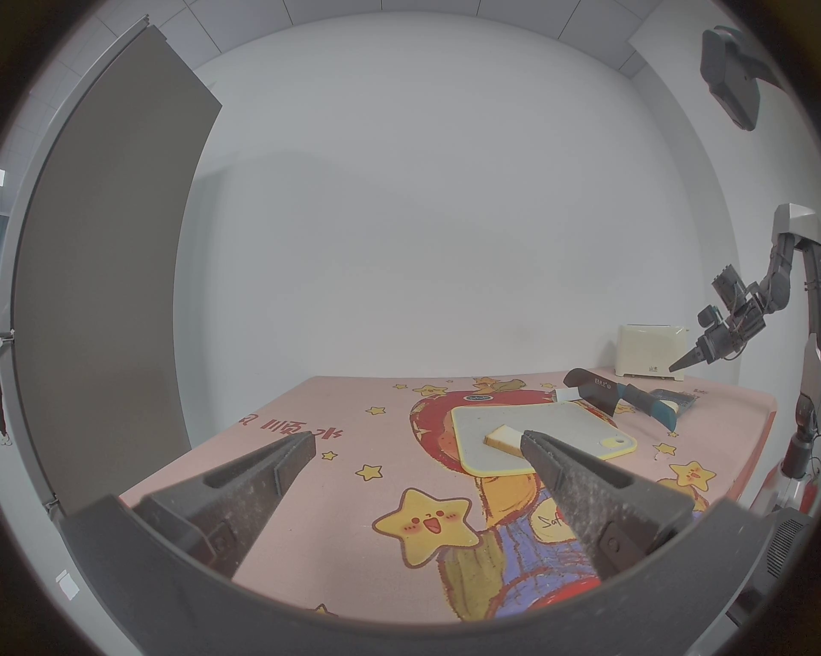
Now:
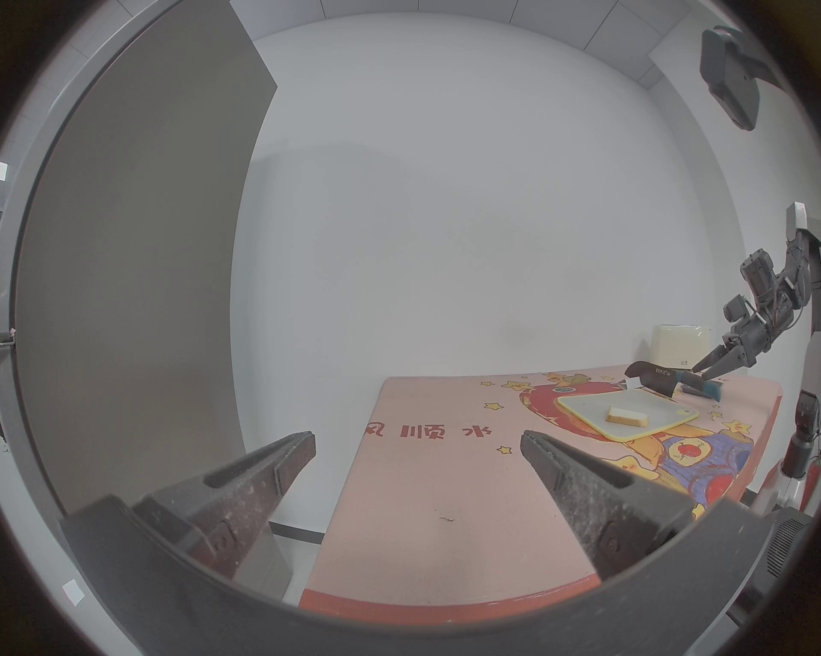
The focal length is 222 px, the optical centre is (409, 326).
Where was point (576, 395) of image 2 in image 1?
[485, 405]
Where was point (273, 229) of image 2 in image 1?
[220, 238]
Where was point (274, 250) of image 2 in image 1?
[220, 258]
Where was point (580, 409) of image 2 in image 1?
[464, 425]
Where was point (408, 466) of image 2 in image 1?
[238, 450]
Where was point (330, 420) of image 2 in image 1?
hidden
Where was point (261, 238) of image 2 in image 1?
[211, 247]
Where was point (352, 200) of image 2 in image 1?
[285, 207]
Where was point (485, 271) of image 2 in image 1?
[408, 270]
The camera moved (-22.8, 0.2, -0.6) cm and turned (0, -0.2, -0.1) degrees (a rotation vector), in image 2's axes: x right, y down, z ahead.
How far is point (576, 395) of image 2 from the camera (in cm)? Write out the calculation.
In image 1: (485, 405)
Lens distortion: too large to triangulate
Estimated depth ~ 42.1 cm
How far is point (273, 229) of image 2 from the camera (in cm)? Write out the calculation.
In image 1: (220, 238)
Lens distortion: too large to triangulate
Estimated depth ~ 63.0 cm
